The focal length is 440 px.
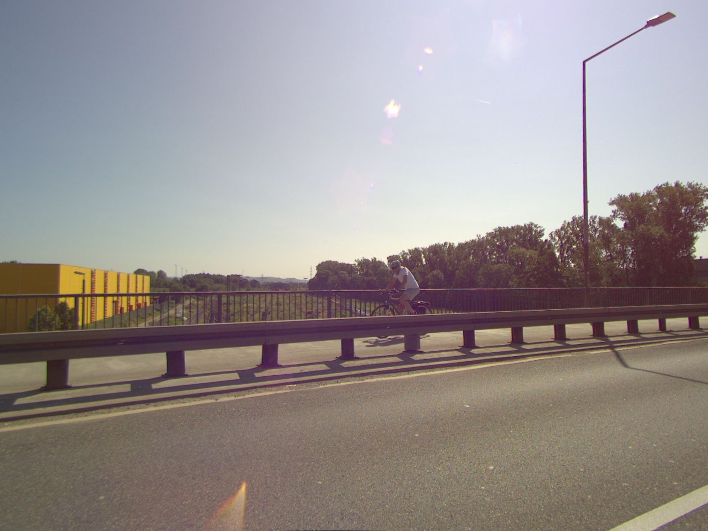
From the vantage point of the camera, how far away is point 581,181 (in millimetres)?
15037

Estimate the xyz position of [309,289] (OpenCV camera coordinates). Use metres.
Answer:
(-0.99, 0.50, 9.49)

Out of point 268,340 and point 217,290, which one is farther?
point 217,290

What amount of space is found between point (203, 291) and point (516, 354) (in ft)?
19.6

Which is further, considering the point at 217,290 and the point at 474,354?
the point at 217,290

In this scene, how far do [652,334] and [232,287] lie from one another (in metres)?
9.29

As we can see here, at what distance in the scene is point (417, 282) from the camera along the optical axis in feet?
32.7

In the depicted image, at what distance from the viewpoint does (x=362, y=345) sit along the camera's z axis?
806 centimetres

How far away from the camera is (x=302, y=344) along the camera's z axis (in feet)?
26.1

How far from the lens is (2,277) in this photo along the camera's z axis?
7600 cm

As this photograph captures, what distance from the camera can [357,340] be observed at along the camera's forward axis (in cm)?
872

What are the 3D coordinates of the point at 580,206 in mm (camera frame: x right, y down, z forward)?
(7607, -1896, 15050)

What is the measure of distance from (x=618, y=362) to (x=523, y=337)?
193 centimetres

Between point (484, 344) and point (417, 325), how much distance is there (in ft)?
5.74

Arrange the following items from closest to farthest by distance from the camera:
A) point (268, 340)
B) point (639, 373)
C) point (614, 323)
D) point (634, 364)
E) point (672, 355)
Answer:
point (268, 340) < point (639, 373) < point (634, 364) < point (672, 355) < point (614, 323)

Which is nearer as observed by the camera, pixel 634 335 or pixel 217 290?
pixel 217 290

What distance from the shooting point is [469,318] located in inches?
318

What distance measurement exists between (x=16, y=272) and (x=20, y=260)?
2.18 meters

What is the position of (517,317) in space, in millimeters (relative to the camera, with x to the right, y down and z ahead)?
(3193, 994, 8679)

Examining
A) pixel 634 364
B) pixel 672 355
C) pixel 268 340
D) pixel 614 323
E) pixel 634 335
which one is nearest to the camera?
pixel 268 340

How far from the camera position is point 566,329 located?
35.0ft

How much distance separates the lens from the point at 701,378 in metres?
6.40

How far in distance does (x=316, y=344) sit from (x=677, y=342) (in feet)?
24.8
